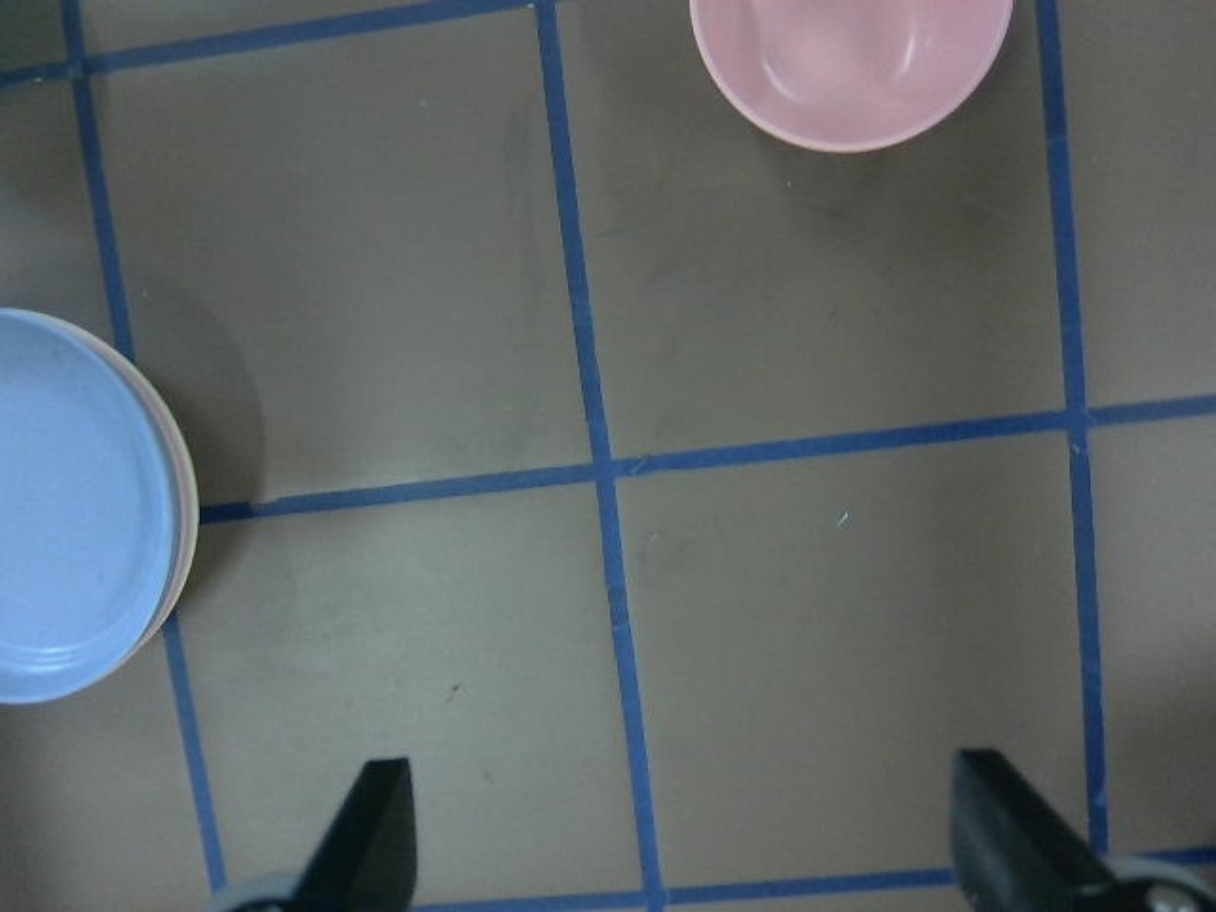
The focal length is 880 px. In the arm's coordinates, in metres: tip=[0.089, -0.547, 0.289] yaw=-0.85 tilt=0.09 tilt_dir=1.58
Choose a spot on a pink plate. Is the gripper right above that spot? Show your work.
Pink plate: pixel (829, 75)
Going straight down, the gripper lands at: (677, 537)
Error right in the image ≈ 0.076 m
Error up in the image ≈ 0.226 m
Image right, in the arm's axes = (cos(yaw), sin(yaw)) = (cos(-0.85), sin(-0.85)) = (0.660, -0.751)
Image up, in the arm's axes = (-sin(yaw), cos(yaw)) = (0.751, 0.660)
Move = error right × image right + error up × image up = 0.076 × (0.660, -0.751) + 0.226 × (0.751, 0.660) = (0.220, 0.092) m
Goal = tip + move = (0.089, -0.547) + (0.220, 0.092) = (0.309, -0.455) m
Length of the move = √(0.220² + 0.092²) = 0.238 m
Lined up (within 0.02 m)? 0.238 ≥ 0.02, so no
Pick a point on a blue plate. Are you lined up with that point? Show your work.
Blue plate: pixel (90, 512)
Going straight down, the gripper lands at: (677, 537)
Error right in the image ≈ -0.312 m
Error up in the image ≈ 0.019 m
Image right, in the arm's axes = (cos(yaw), sin(yaw)) = (cos(-0.85), sin(-0.85)) = (0.660, -0.751)
Image up, in the arm's axes = (-sin(yaw), cos(yaw)) = (0.751, 0.660)
Move = error right × image right + error up × image up = -0.312 × (0.660, -0.751) + 0.019 × (0.751, 0.660) = (-0.192, 0.247) m
Goal = tip + move = (0.089, -0.547) + (-0.192, 0.247) = (-0.103, -0.300) m
Length of the move = √((-0.192)² + 0.247²) = 0.313 m
Lined up (within 0.02 m)? 0.313 ≥ 0.02, so no
